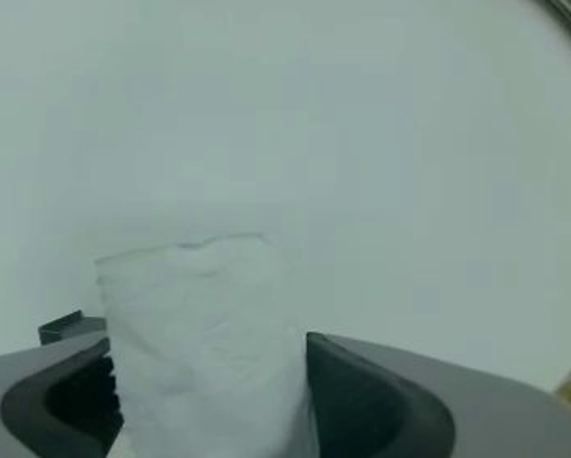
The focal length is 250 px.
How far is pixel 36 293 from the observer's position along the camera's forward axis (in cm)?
21.0

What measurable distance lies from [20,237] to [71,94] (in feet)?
0.701

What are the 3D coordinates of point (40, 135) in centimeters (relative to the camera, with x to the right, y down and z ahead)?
(-32.8, -12.6, 22.0)

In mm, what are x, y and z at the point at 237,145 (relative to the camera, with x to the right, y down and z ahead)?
(-57, -102, 288)

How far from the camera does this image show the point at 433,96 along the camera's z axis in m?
0.383

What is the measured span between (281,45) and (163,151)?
0.790ft

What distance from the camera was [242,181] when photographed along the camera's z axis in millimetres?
286

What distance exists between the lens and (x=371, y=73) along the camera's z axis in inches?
13.91

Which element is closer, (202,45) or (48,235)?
(48,235)

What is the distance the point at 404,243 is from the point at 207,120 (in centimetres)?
30.4

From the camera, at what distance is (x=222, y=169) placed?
11.07 inches

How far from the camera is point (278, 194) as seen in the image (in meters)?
0.296

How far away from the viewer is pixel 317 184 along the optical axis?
309 millimetres

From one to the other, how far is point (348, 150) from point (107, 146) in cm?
31.4

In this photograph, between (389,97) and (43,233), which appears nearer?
(43,233)

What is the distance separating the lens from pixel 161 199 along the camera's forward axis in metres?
0.260
